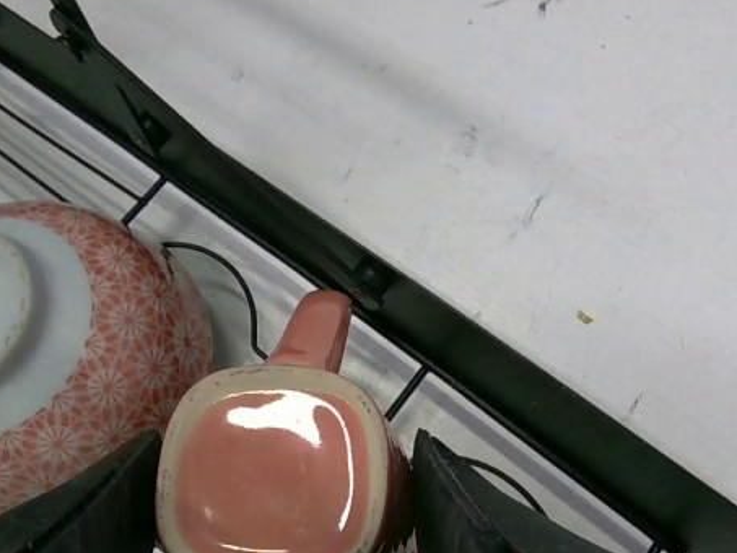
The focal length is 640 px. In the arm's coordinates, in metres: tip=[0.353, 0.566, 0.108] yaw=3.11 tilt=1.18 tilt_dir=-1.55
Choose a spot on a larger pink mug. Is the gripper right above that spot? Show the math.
Larger pink mug: at (283, 513)
Spot straight below the gripper: (286, 451)
Offset right in the picture ≈ 0.006 m
Offset up in the picture ≈ -0.017 m
Picture right, in the arm's axes = (cos(yaw), sin(yaw)) = (cos(3.11), sin(3.11)) = (-1.000, 0.032)
Picture up, in the arm's axes = (-sin(yaw), cos(yaw)) = (-0.032, -1.000)
Move = offset right × picture right + offset up × picture up = 0.006 × (-1.000, 0.032) + (-0.017) × (-0.032, -1.000) = (-0.005, 0.017) m
New position = tip + move = (0.353, 0.566) + (-0.005, 0.017) = (0.348, 0.583) m
Length of the move = √((-0.005)² + 0.017²) = 0.018 m
Lined up (within 0.02 m)? 0.018 < 0.02, so yes
